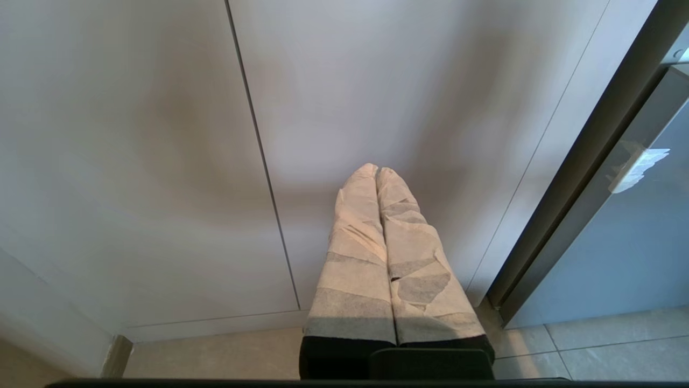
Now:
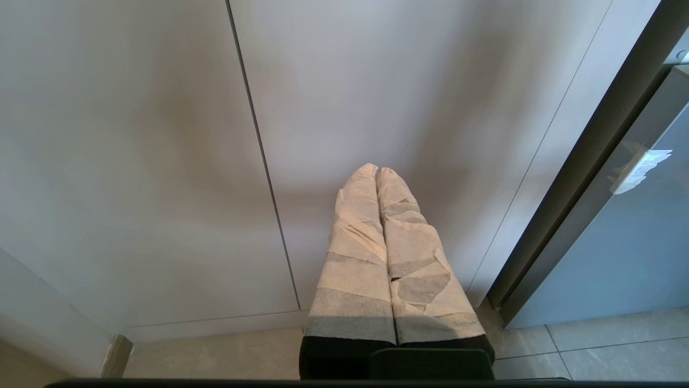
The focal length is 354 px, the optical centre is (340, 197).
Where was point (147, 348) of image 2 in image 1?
[147, 348]
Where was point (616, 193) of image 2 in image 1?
[614, 192]
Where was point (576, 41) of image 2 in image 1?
[574, 40]
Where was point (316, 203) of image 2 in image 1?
[316, 203]
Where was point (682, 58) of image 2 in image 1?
[680, 57]
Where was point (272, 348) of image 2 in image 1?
[272, 348]
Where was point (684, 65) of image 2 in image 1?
[681, 64]
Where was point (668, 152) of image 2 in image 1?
[666, 151]
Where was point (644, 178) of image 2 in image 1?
[642, 177]
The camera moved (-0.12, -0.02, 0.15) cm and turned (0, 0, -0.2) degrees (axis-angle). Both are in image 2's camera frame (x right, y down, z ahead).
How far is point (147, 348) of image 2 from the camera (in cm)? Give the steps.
In image 1: (147, 348)
Lens distortion: small
Without the rotation = (147, 348) rotated by (0, 0, 0.2) degrees = (146, 347)
Parallax in x = 146 - 147 = -1 px, too small to triangulate
Depth ≈ 102.1 cm
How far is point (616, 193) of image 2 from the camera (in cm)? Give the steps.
In image 1: (614, 192)
Lens distortion: small
Without the rotation = (614, 192) rotated by (0, 0, 0.2) degrees = (614, 193)
Parallax in x = 614 - 616 = -2 px, too small to triangulate
Depth ≈ 57.4 cm
